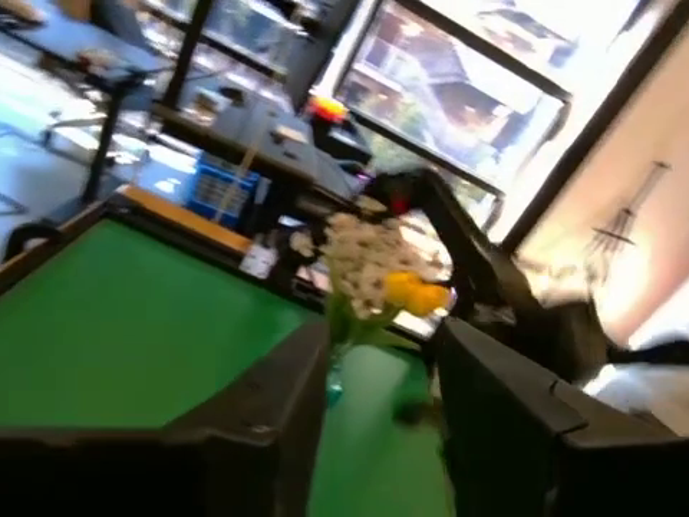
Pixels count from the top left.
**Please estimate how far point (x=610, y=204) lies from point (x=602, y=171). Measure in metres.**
0.260 m.

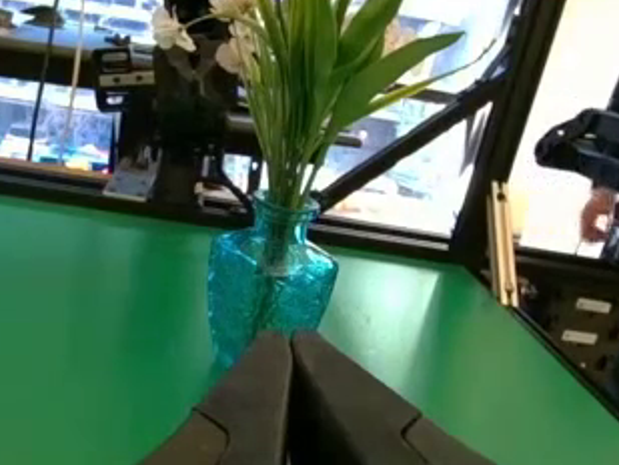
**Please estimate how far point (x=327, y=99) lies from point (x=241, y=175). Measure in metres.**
0.464 m.

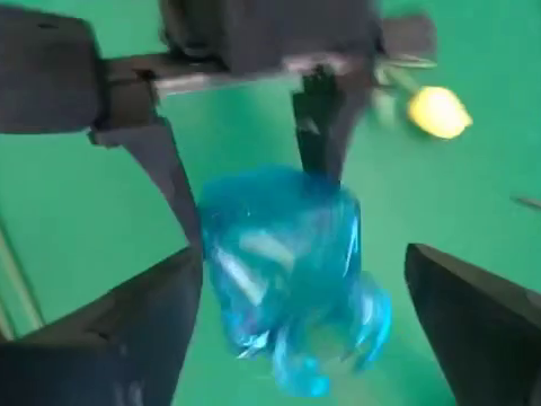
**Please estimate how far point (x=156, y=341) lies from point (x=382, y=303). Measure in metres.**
0.170 m.

